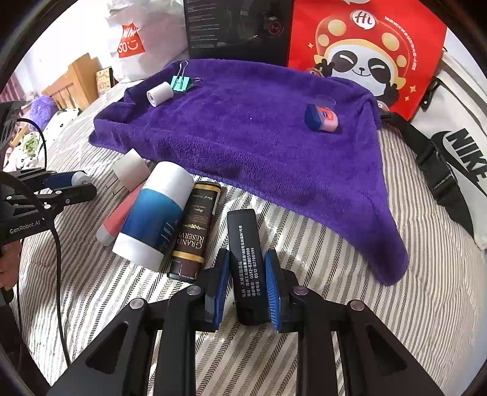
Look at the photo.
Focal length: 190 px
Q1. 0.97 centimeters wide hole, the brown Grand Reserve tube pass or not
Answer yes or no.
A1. no

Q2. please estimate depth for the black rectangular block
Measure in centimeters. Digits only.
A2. 11.2

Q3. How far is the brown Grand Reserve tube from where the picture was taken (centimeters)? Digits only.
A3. 12.6

